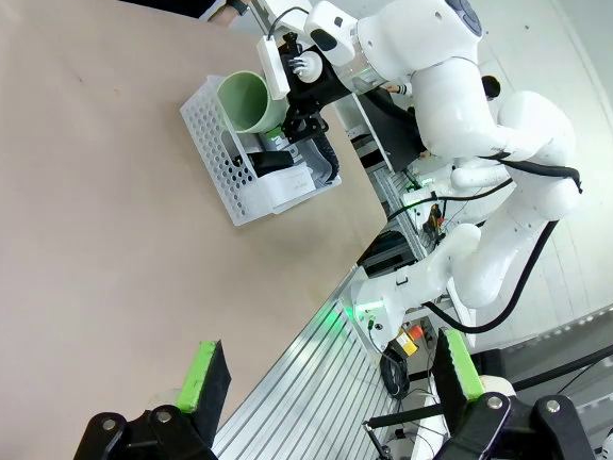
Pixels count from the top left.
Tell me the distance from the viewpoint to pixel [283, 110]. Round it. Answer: 0.53 m
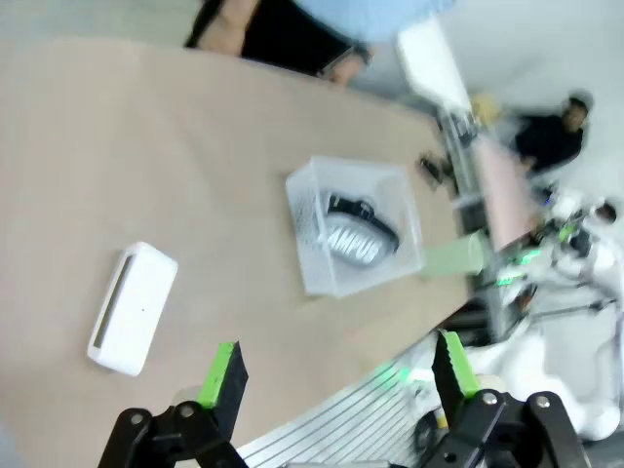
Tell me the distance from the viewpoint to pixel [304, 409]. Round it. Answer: 0.53 m
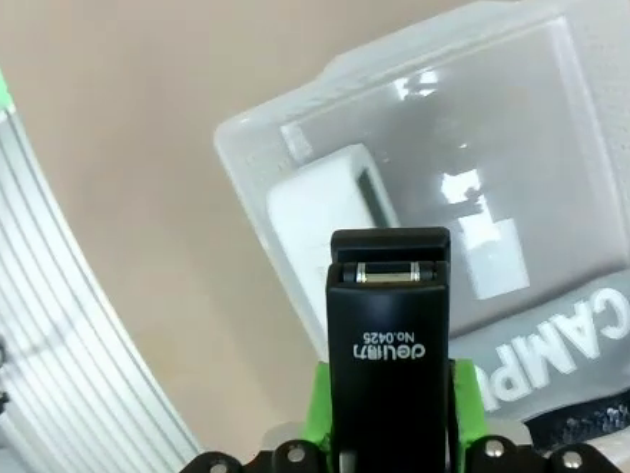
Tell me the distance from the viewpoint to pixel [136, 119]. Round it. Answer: 0.34 m
